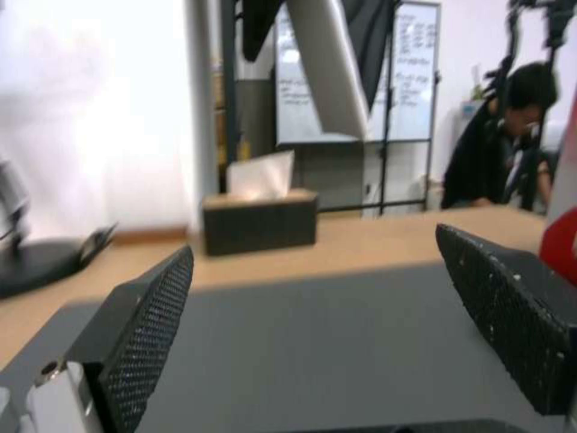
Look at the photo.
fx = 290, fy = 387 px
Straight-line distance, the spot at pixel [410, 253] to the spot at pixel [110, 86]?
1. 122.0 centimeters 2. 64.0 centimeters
2
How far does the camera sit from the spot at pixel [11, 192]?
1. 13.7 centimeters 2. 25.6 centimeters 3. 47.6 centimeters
3
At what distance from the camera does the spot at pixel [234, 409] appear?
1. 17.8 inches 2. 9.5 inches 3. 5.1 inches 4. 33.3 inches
2
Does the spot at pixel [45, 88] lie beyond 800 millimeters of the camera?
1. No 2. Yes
1
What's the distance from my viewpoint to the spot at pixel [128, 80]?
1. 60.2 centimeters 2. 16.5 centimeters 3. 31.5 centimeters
1
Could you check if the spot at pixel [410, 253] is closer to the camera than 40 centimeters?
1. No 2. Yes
1
